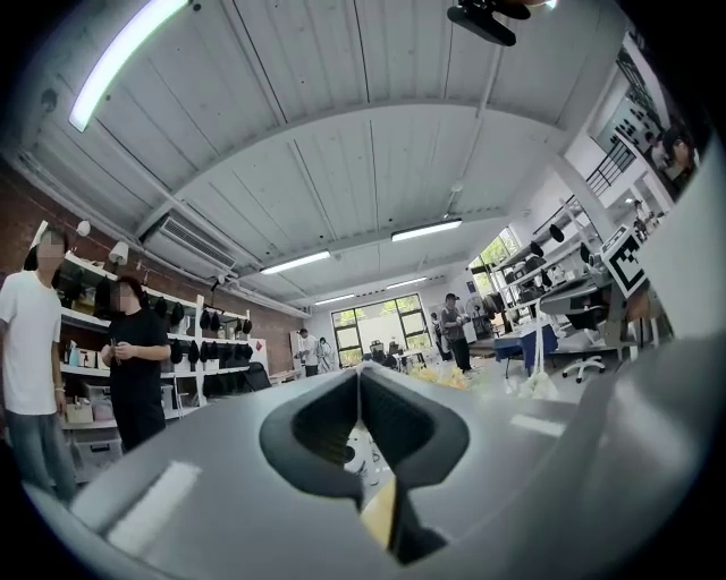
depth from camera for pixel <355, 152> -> 1.53 metres
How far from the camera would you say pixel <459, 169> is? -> 1.84 metres
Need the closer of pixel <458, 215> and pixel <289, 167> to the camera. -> pixel <289, 167>
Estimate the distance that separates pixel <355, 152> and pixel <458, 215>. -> 2.27 metres
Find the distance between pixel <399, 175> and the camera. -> 1.88 metres
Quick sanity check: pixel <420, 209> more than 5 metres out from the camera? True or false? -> false
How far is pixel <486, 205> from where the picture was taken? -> 2.61 metres
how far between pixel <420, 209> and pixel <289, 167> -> 2.00 metres
